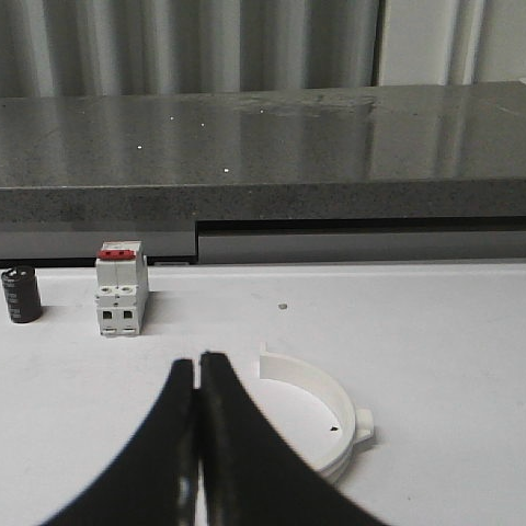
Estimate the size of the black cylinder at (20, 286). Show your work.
Actual size: about 5.3 cm
Opposite edges: (16, 266), (27, 322)
Size in the image = sqrt((27 - 16)^2 + (322 - 266)^2) = 57 px
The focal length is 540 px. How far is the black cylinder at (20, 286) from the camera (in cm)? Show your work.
Distance from the camera = focal length * actual size / size in the image = 540 * 5.3 / 57 = 50.2 cm
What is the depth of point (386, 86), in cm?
110.9
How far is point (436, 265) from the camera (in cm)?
57.7
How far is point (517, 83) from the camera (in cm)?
108.4
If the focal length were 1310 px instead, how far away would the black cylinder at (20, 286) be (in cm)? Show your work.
Distance from the camera = focal length * actual size / size in the image = 1310 * 5.3 / 57 = 121.8 cm
